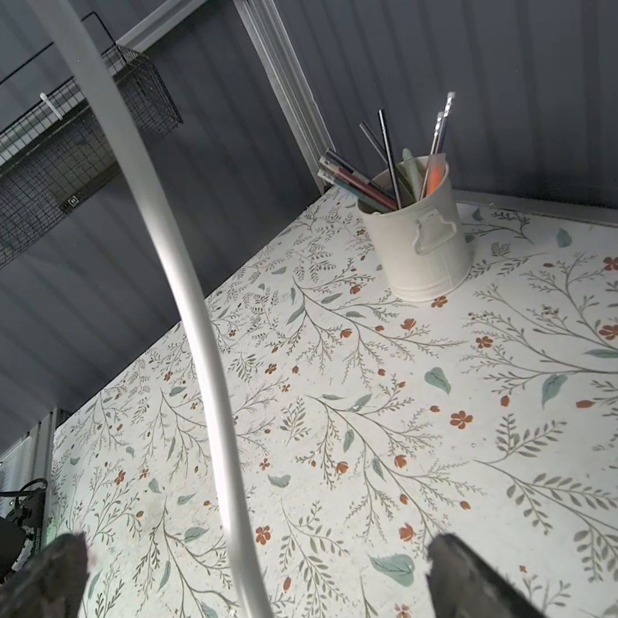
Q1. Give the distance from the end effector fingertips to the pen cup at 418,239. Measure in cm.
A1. around 35 cm

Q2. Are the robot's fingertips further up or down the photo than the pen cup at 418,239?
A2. down

